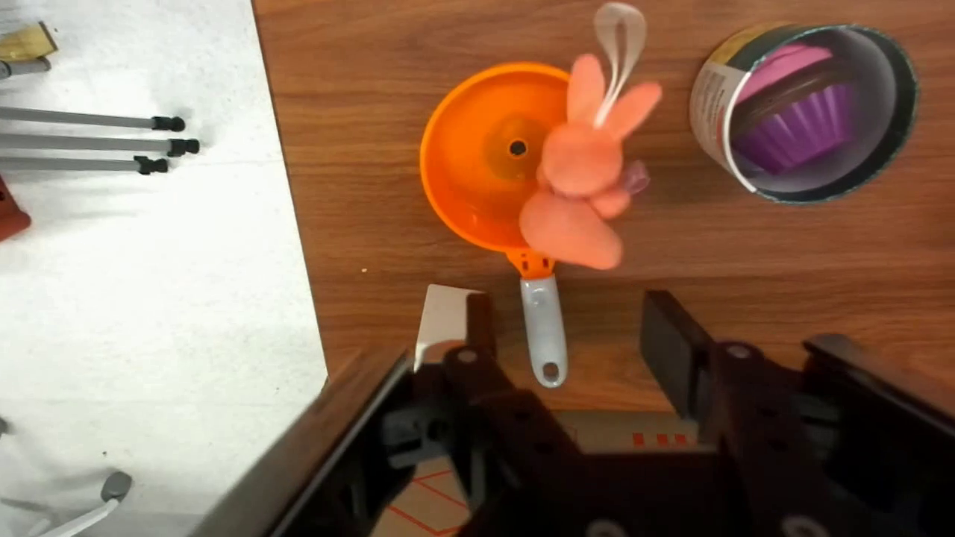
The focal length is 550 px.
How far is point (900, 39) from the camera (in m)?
0.238
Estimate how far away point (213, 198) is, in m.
1.114
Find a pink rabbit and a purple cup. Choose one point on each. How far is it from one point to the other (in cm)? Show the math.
Pink rabbit: pixel (581, 168), depth ≈ 22.5 cm
Purple cup: pixel (802, 130), depth ≈ 20.6 cm
Gap in the image plane ≈ 8.0 cm
Depth gap = 22.5 − 20.6 = 1.9 cm
Straight-line distance = √(gap in the image plane² + depth gap²) = √(8.0² + 1.9²) = 8.2 cm
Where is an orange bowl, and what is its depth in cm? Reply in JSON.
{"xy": [466, 161], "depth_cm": 27.0}
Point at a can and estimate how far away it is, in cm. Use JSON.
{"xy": [718, 95], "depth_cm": 21.6}
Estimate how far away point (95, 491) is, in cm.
151.9
